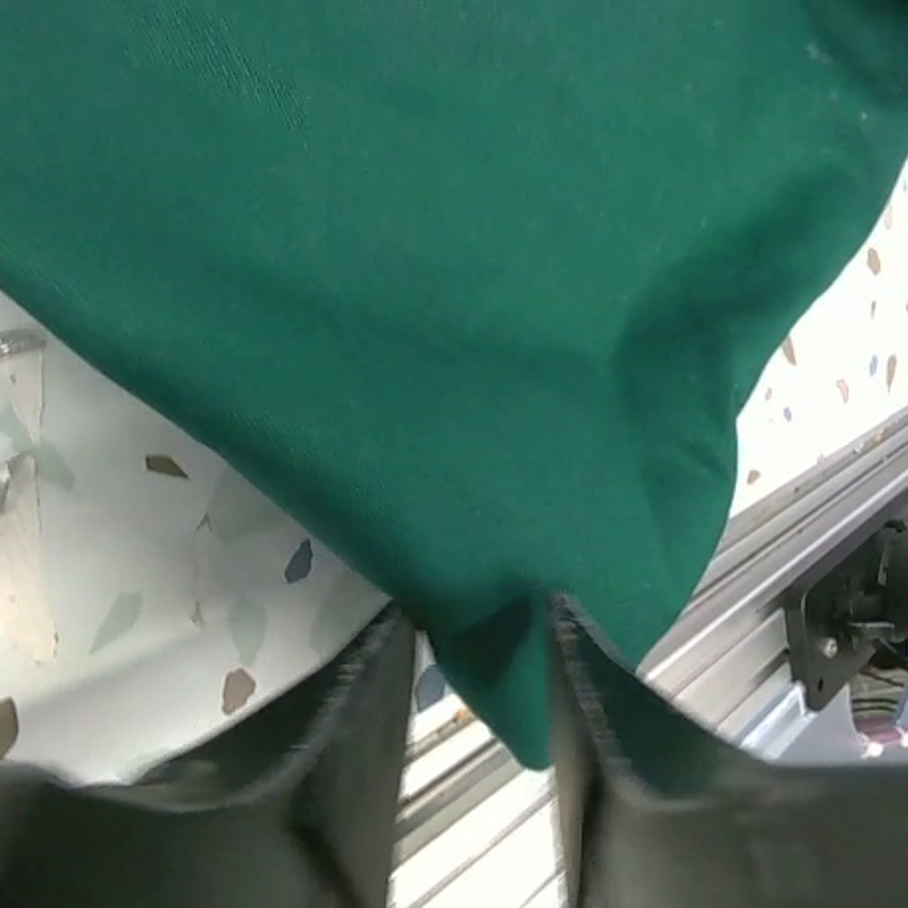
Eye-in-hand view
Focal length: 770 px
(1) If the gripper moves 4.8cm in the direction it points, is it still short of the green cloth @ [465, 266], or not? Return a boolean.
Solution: true
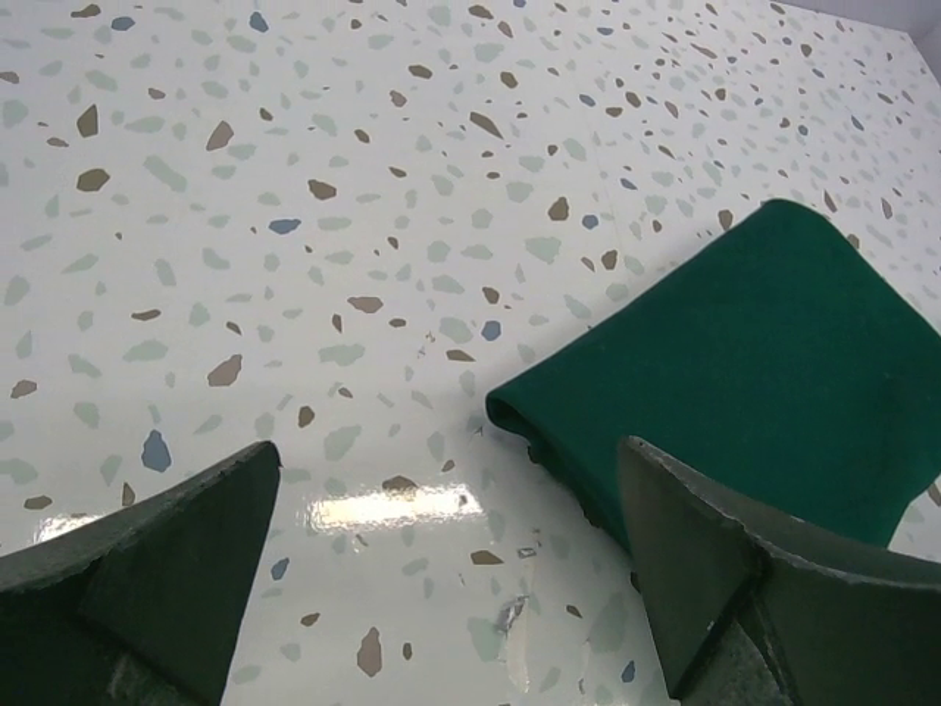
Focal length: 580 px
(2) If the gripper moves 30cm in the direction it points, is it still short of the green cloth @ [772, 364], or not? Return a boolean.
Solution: false
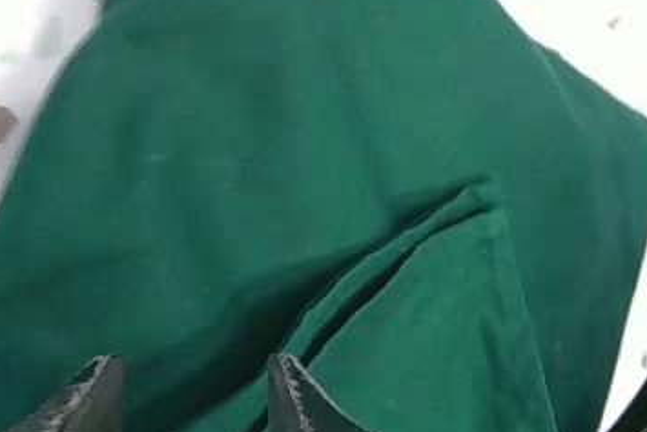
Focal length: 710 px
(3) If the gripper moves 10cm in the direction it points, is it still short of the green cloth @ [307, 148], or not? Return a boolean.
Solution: false
